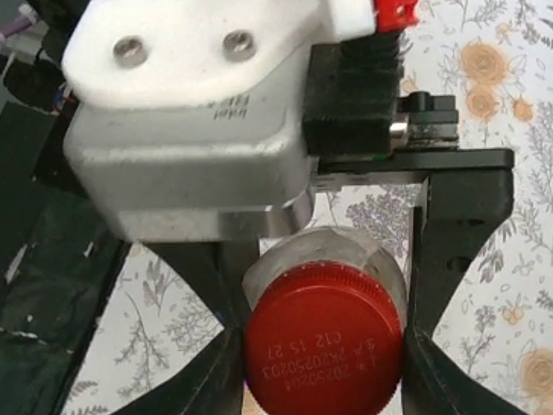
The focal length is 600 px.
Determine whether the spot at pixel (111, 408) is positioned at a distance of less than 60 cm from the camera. Yep
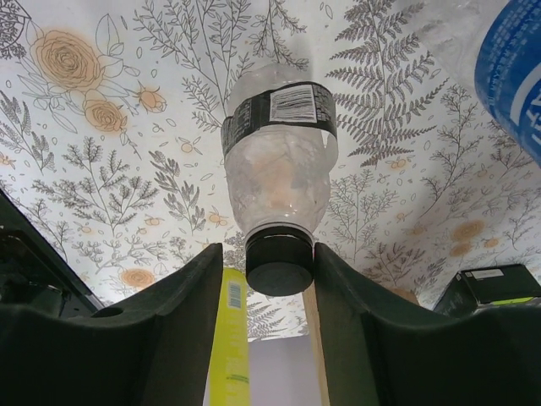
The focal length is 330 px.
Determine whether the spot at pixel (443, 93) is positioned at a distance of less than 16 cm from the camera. Nope
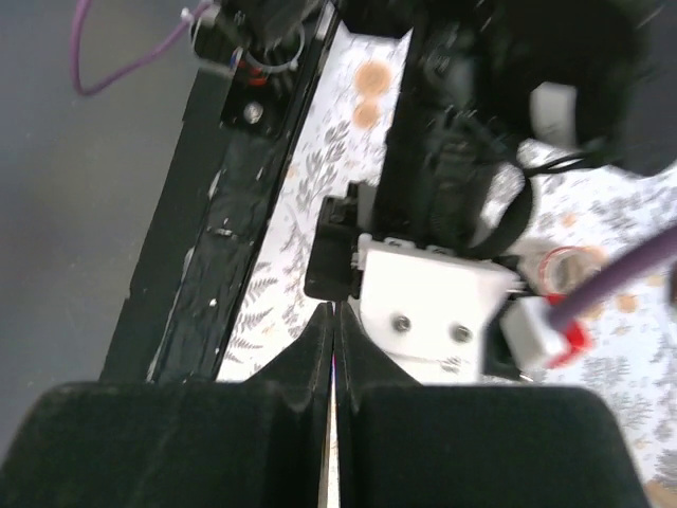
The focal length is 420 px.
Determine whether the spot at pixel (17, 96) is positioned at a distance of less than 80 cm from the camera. Yep
